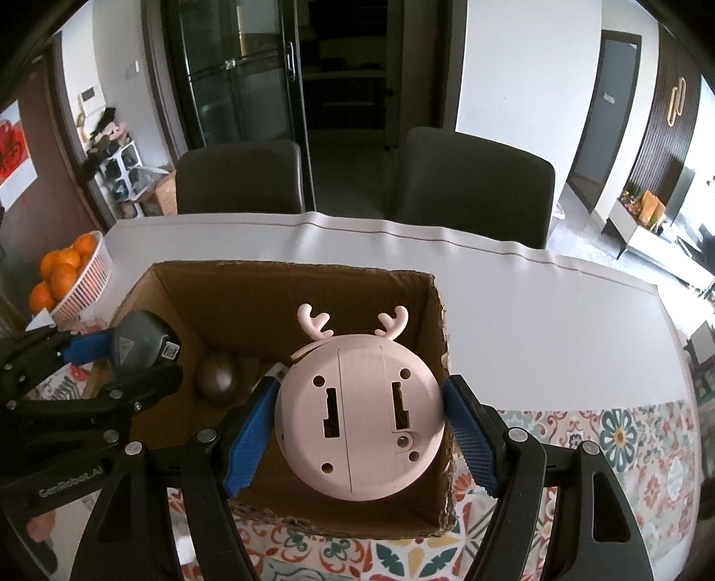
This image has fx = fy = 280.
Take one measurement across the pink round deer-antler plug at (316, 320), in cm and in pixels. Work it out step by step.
Real span ≈ 1.4 cm
Endpoints: (300, 325), (329, 317)
Apparent span = √((329 - 300)² + (325 - 317)²) = 30 px
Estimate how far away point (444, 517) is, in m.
0.086
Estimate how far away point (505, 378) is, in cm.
28.1
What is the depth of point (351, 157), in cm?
220.6
